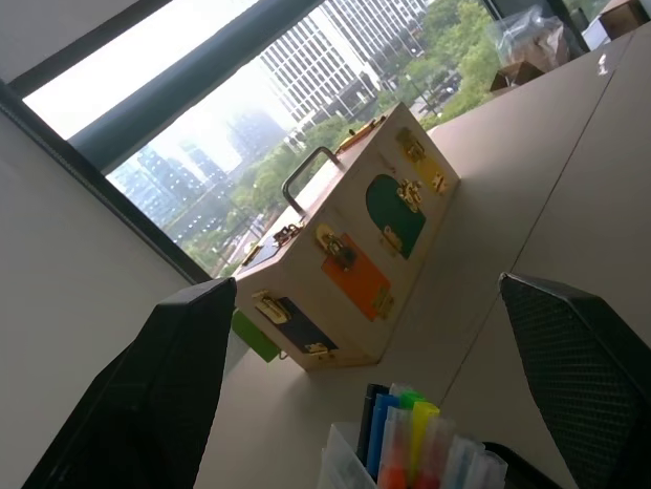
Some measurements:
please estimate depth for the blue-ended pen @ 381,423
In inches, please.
Roughly 8.5 inches.

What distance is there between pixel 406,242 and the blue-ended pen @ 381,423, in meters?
~0.254 meters

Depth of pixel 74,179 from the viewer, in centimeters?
Roughly 108.2 centimeters.

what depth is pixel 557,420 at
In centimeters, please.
Maybe 7.9 centimeters.

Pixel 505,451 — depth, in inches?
Roughly 8.3 inches.

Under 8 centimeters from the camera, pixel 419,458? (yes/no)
no

